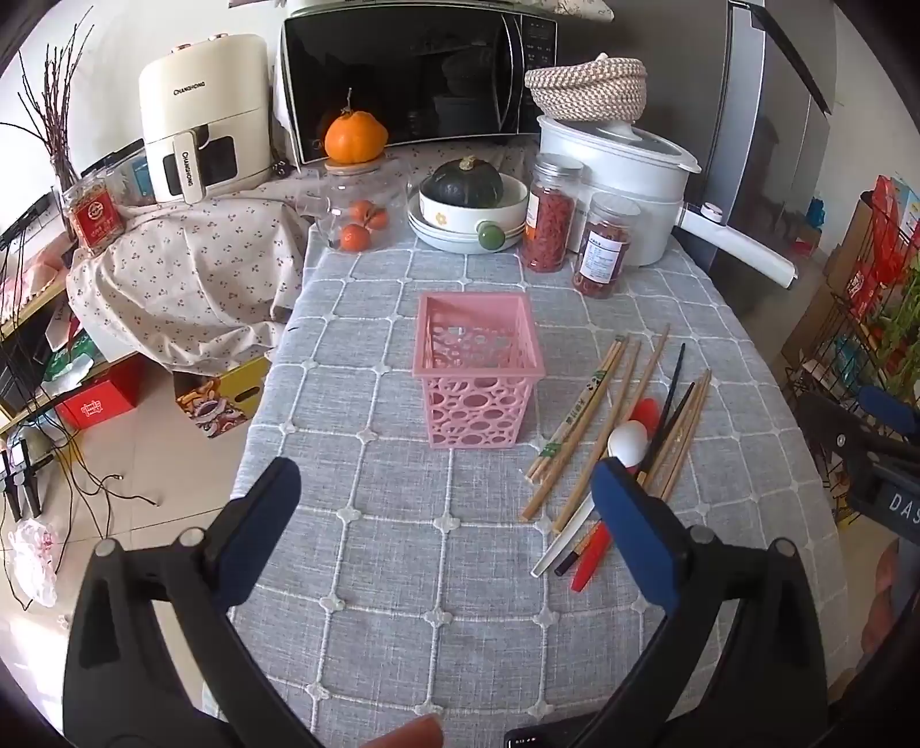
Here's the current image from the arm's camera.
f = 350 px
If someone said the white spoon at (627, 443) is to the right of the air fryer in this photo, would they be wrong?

no

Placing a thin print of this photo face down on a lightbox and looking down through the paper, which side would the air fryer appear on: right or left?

right

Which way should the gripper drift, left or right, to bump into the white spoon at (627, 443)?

right

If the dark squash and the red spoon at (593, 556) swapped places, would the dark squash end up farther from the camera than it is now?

no

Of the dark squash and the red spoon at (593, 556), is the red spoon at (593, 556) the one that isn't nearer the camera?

no

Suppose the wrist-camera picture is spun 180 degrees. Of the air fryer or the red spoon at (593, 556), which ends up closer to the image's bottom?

the air fryer

